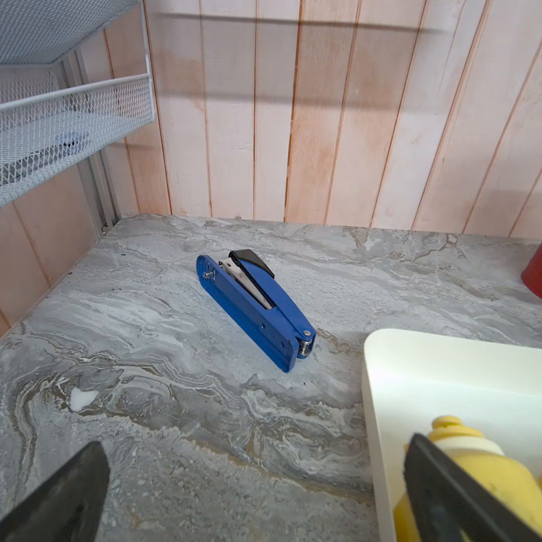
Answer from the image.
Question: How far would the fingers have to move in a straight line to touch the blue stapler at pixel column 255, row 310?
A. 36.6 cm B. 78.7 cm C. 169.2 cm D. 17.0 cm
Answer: D. 17.0 cm

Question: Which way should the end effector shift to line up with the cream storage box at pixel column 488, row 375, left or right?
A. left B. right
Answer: B. right

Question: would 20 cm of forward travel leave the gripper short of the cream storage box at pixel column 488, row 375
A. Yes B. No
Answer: B. No

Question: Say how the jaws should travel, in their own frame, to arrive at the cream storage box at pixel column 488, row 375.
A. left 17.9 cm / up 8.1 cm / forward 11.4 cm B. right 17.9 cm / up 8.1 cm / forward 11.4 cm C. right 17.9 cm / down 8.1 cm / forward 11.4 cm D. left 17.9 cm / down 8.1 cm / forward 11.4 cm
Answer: C. right 17.9 cm / down 8.1 cm / forward 11.4 cm

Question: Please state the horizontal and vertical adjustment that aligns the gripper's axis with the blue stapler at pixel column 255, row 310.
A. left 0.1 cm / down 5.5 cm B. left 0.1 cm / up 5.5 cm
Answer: A. left 0.1 cm / down 5.5 cm

